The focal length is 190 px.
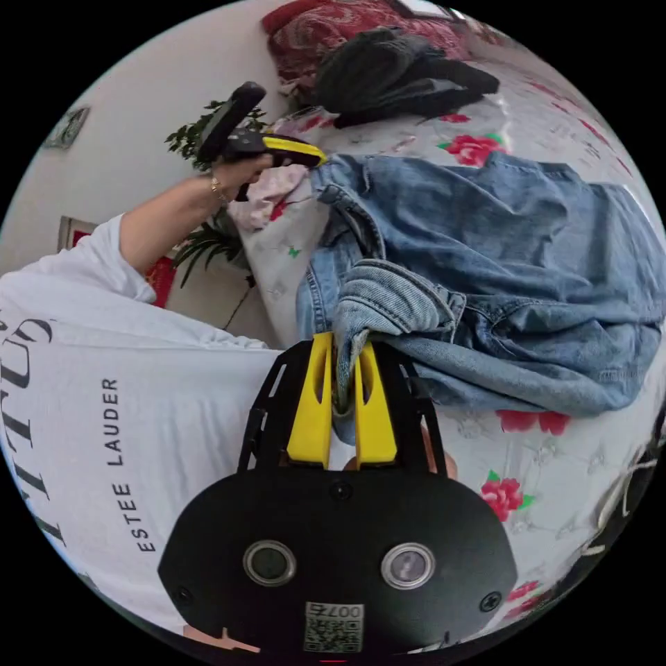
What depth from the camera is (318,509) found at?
0.039m

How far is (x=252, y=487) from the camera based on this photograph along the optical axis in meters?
0.044

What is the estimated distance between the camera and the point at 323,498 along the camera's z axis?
0.042 m

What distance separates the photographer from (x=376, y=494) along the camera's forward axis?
0.042 metres

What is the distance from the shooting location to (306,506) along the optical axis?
4.0cm

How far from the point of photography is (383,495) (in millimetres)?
42

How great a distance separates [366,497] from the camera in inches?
1.64

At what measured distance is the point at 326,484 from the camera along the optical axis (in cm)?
4.5
